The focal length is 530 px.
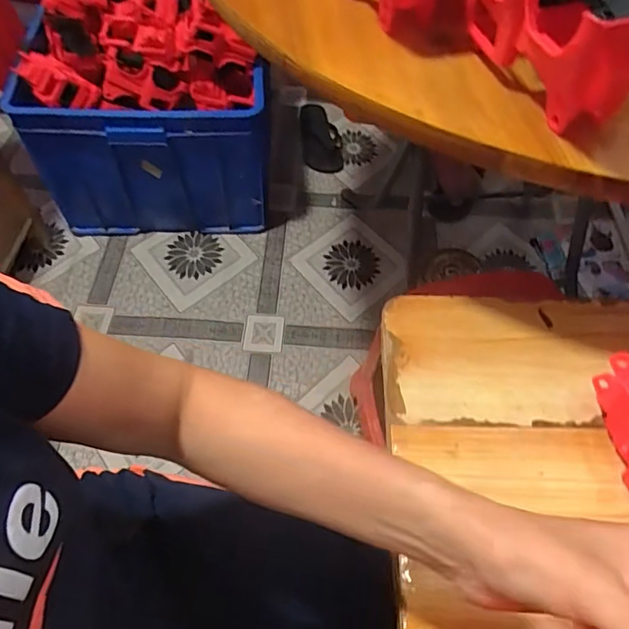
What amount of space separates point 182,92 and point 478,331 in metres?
0.817

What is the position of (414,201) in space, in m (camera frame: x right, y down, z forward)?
(0.241, -0.273, 1.266)

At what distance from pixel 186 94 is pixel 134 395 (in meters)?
0.865

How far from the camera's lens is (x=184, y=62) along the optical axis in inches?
42.23

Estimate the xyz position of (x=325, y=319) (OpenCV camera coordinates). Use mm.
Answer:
(24, 10, 1157)

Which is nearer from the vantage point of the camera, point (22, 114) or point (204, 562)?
point (204, 562)

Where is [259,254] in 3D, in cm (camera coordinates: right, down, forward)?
(-12.9, -14.3, 125.4)

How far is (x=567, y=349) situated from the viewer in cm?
47.8

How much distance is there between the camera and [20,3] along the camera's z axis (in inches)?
53.74

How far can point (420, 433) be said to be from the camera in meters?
0.433

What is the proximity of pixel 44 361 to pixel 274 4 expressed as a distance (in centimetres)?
38.4

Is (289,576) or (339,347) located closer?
(289,576)

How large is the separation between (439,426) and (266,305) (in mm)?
773

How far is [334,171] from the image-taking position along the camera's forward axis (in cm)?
139.5

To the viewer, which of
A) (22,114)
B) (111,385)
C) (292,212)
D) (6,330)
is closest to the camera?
(6,330)

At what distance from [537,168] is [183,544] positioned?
41.3 centimetres

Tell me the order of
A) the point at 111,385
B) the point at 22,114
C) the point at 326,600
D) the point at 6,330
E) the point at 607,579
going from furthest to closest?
the point at 22,114 → the point at 326,600 → the point at 111,385 → the point at 6,330 → the point at 607,579

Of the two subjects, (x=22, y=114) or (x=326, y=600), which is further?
(x=22, y=114)

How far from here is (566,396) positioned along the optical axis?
0.449 meters

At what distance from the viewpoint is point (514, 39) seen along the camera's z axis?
36.5cm

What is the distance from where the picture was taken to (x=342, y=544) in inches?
18.78

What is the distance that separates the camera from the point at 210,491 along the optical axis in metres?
0.527

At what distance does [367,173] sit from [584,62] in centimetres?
112.5
